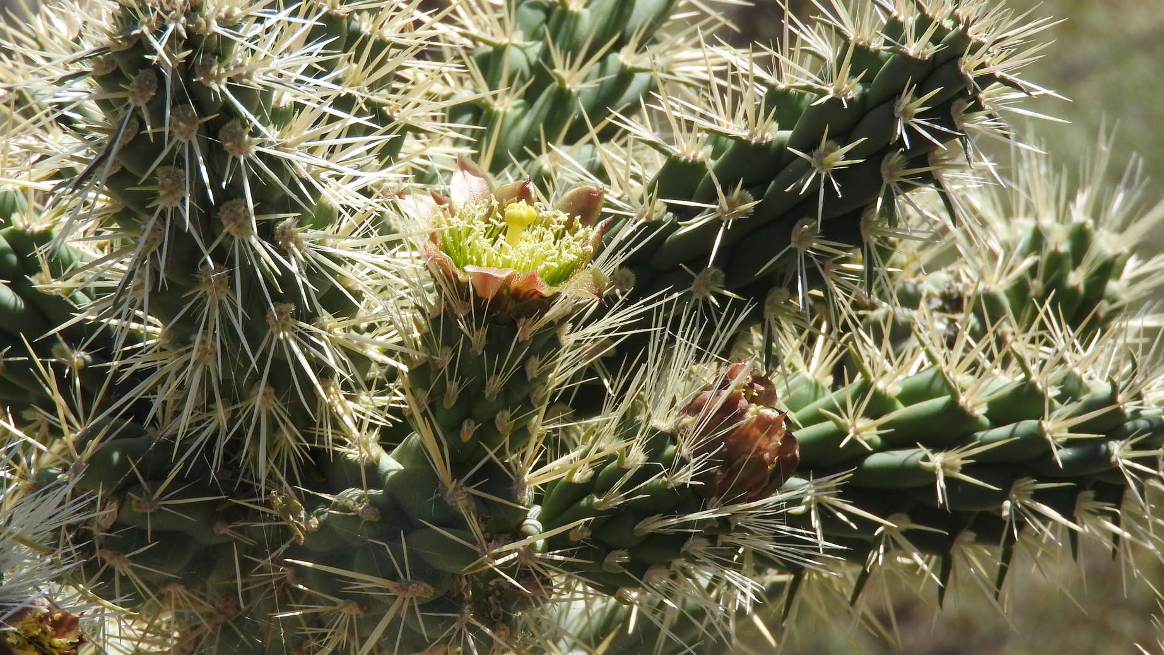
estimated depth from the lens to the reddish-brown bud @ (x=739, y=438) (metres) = 0.34
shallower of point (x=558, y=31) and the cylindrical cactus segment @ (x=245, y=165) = cylindrical cactus segment @ (x=245, y=165)
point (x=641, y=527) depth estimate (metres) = 0.34
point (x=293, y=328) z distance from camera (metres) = 0.33
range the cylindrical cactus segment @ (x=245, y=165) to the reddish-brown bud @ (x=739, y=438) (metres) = 0.11
